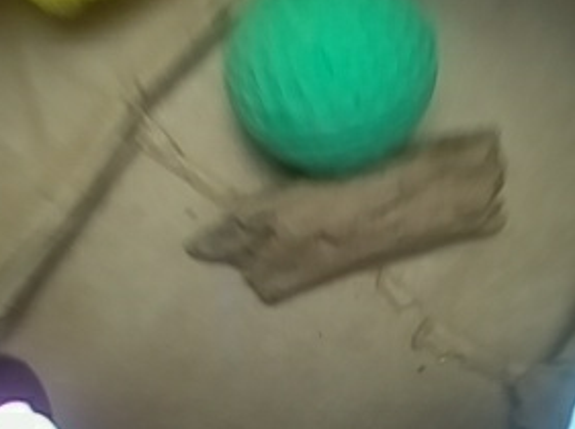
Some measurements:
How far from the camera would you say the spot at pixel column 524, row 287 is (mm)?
approx. 146 millimeters
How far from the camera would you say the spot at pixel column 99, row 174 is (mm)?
approx. 144 millimeters
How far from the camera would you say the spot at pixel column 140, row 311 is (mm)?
approx. 144 millimeters
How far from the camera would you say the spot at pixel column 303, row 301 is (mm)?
approx. 145 millimeters
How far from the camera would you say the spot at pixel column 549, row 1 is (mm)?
approx. 148 millimeters
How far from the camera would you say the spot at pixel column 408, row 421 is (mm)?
approx. 145 millimeters
